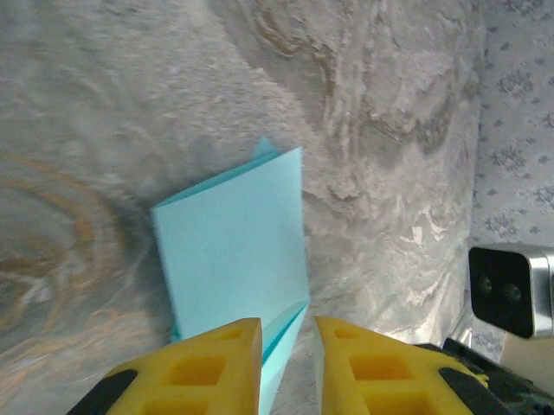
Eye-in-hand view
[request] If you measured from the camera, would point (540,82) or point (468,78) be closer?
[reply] point (468,78)
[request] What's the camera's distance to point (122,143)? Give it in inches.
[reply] 4.7 inches
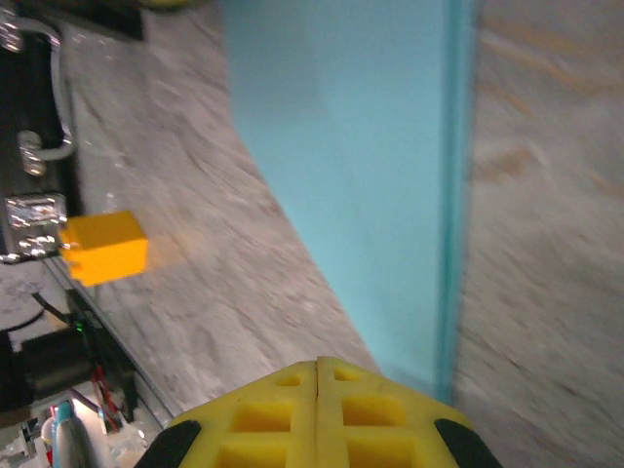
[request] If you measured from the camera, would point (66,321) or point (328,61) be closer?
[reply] point (328,61)
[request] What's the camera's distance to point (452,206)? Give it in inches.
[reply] 3.6 inches
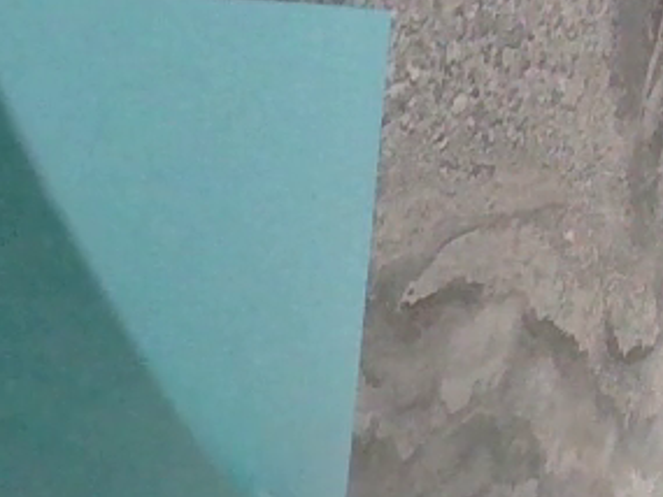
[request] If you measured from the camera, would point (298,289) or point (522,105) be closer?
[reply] point (298,289)
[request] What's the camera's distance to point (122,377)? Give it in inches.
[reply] 2.8 inches
